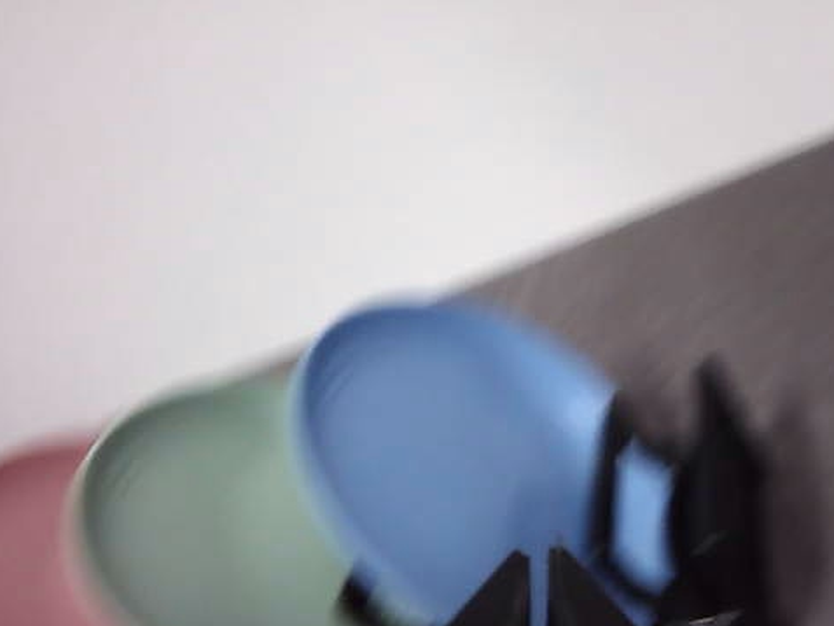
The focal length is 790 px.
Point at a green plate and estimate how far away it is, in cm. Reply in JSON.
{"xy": [203, 555], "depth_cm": 41.5}
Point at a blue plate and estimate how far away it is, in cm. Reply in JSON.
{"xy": [448, 424], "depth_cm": 37.5}
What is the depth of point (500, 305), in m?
0.722
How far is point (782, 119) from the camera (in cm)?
67.1
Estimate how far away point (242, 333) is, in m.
0.817
